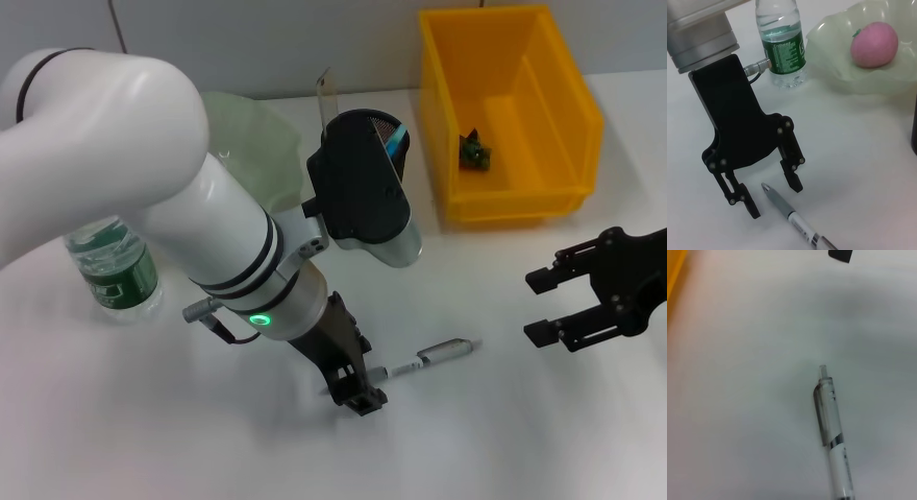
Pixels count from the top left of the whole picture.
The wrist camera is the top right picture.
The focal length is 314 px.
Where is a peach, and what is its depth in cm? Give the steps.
Position in the image: (874, 45)
Edge pixels: (851, 45), (897, 45)
Apparent size = 897 − 851 = 46 px
Real size ≈ 6.3 cm
Distance from the camera = focal length × real size / apparent size = 314 × 6.3 / 46 = 43.0 cm
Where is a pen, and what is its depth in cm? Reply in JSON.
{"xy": [790, 215], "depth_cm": 31.1}
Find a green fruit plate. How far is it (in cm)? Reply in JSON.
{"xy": [831, 57], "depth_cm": 49.7}
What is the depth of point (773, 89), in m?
0.492
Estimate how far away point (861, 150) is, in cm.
36.6
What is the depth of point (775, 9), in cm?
40.8
